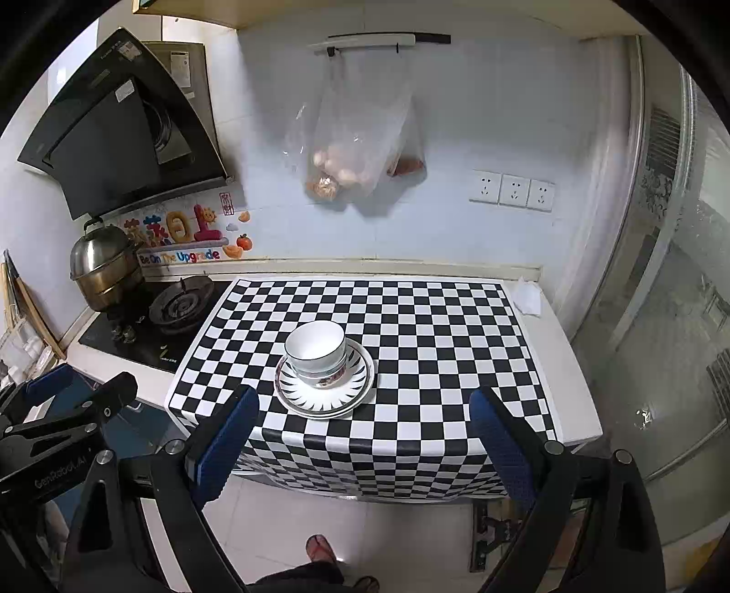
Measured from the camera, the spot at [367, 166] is 0.612 m away.
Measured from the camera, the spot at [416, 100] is 0.546 m away.
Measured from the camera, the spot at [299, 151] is 0.575 m away.
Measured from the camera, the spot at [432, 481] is 0.541 m away.
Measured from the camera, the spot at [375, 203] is 0.751 m away.
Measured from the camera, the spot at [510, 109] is 0.511 m away.
